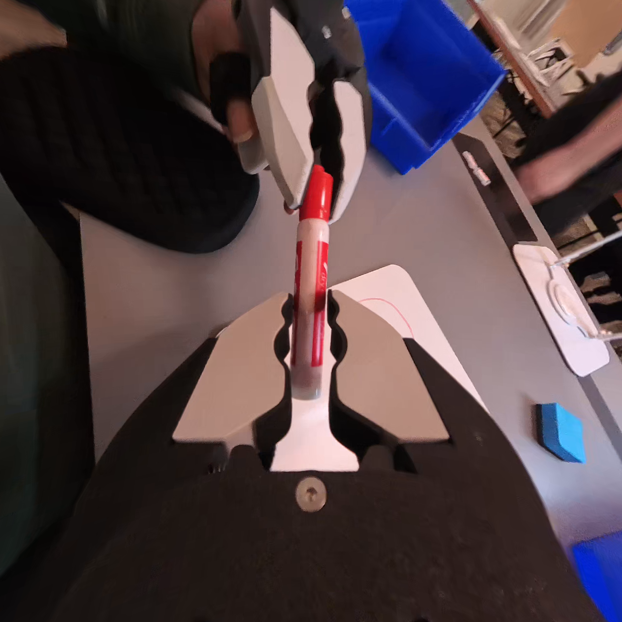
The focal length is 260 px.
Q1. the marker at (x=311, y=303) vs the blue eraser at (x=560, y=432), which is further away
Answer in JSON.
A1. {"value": "blue eraser"}

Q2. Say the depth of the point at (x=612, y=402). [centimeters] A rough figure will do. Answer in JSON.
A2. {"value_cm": 41}

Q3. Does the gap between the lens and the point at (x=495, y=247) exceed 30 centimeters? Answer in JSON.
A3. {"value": true}

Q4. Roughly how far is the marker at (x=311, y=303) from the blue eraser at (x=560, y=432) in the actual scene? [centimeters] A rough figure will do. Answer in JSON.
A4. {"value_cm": 34}

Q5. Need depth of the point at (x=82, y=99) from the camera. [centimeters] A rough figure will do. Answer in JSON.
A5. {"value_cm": 19}

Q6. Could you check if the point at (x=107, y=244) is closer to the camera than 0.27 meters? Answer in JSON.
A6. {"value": true}

